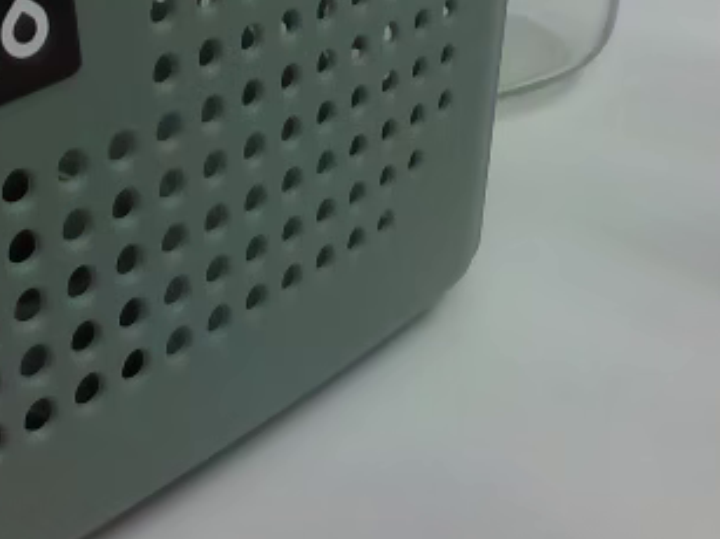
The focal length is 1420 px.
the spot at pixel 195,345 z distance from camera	257 millimeters
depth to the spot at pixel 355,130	277 millimeters
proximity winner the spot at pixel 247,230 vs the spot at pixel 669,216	the spot at pixel 247,230
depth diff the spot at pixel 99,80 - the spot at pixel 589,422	-90 millimeters
